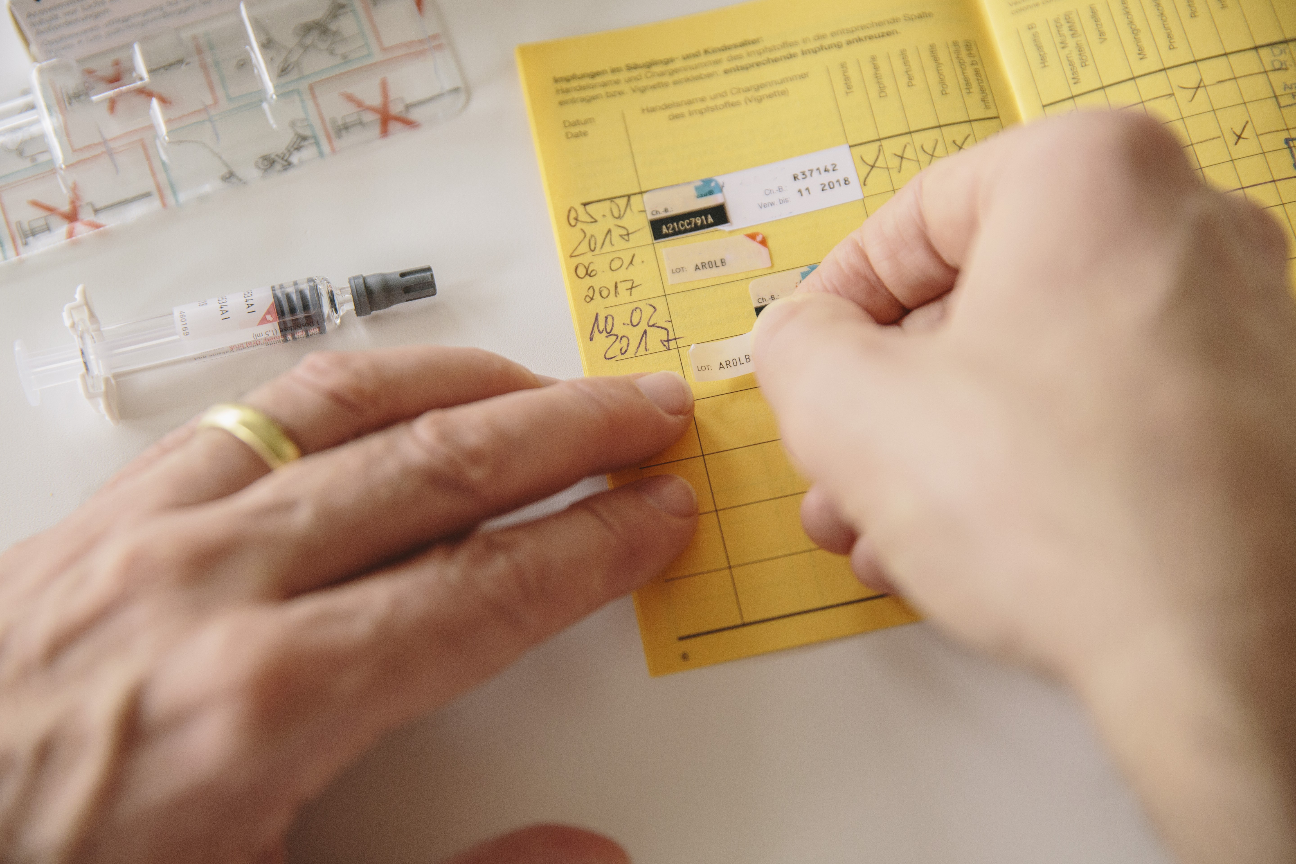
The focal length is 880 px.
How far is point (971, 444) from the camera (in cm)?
11.7
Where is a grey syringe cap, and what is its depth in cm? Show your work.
Position in the image: (390, 289)
Endpoints: (351, 297), (436, 280)
Span in the image = √((436 - 351)² + (297 - 280)²) = 87 px
Physical span ≈ 1.9 cm
Depth = focal length × physical span / span in the image = 880 × 1.9 / 87 = 19.2 cm
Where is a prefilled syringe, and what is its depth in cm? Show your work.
Position in the image: (204, 329)
Endpoints: (21, 372), (433, 279)
Span in the image = √((433 - 21)² + (372 - 279)²) = 422 px
Physical span ≈ 9.2 cm
Depth = focal length × physical span / span in the image = 880 × 9.2 / 422 = 19.2 cm
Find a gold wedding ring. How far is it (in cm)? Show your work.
Position in the image: (253, 432)
Endpoints: (208, 408), (300, 457)
Span in the image = √((300 - 208)² + (457 - 408)²) = 104 px
Physical span ≈ 1.8 cm
Depth = focal length × physical span / span in the image = 880 × 1.8 / 104 = 15.2 cm
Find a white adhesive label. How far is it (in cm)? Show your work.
Position in the image: (791, 187)
Endpoints: (725, 202), (854, 171)
Span in the image = √((854 - 725)² + (202 - 171)²) = 133 px
Physical span ≈ 3.0 cm
Depth = focal length × physical span / span in the image = 880 × 3.0 / 133 = 19.8 cm
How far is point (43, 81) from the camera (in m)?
0.21
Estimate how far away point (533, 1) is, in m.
0.22
